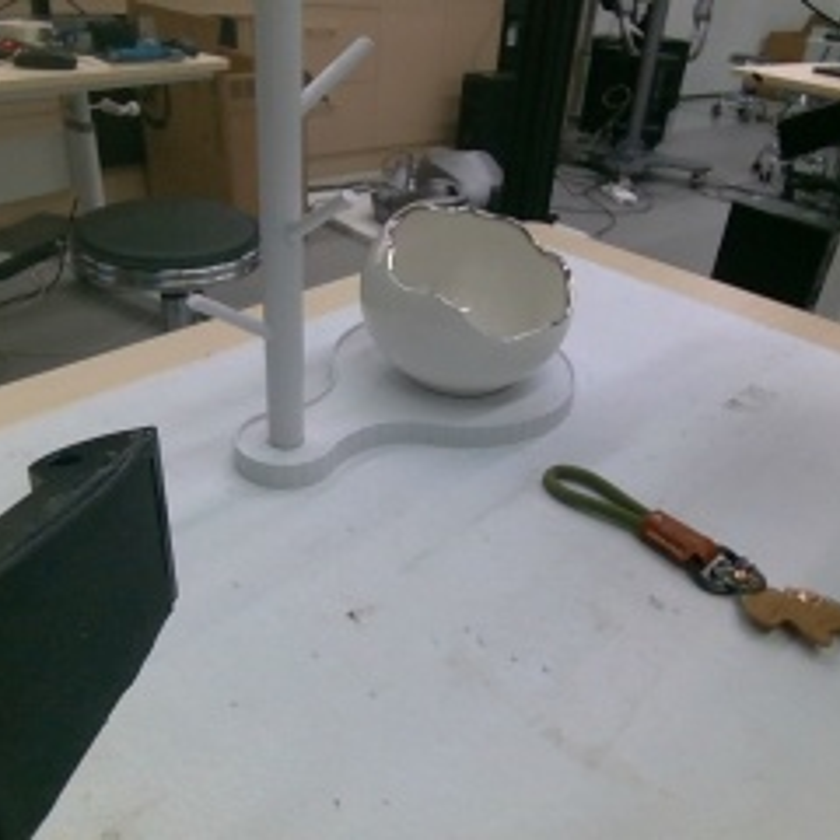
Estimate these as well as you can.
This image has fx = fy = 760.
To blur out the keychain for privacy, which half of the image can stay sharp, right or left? Left
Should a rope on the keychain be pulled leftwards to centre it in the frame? Yes
